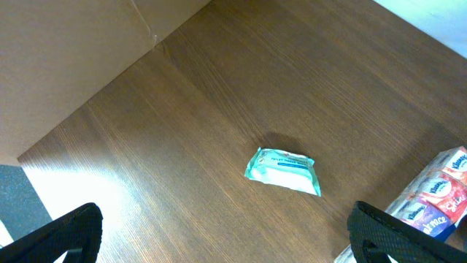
Prompt: right or left: where does the teal wipes packet have to go to get to the long Kleenex tissue pack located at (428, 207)?
Response: Right

Prompt: Is the teal wipes packet too wide to fit between gripper fingers opened all the way to 2.5 centimetres?
Response: Yes

